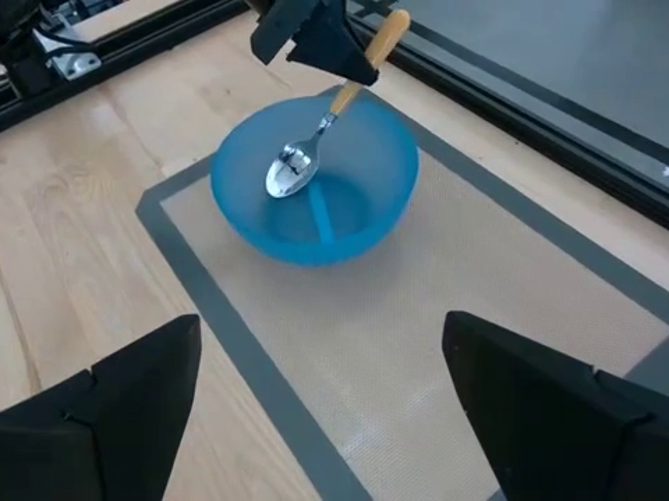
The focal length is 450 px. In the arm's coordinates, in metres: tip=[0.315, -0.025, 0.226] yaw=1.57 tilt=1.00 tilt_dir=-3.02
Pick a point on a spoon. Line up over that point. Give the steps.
Spoon: pixel (291, 171)
Going straight down, the gripper lands at: (356, 487)
Offset right in the image ≈ -0.034 m
Offset up in the image ≈ 0.270 m
Image right, in the arm's axes = (cos(yaw), sin(yaw)) = (cos(1.57), sin(1.57)) = (0.001, 1.000)
Image up, in the arm's axes = (-sin(yaw), cos(yaw)) = (-1.000, 0.001)
Move = offset right × image right + offset up × image up = -0.034 × (0.001, 1.000) + 0.270 × (-1.000, 0.001) = (-0.270, -0.034) m
New position = tip + move = (0.315, -0.025) + (-0.270, -0.034) = (0.045, -0.059) m
Length of the move = √((-0.270)² + (-0.034)²) = 0.272 m
Lined up before the move (within 0.02 m)? 0.272 ≥ 0.02, so no
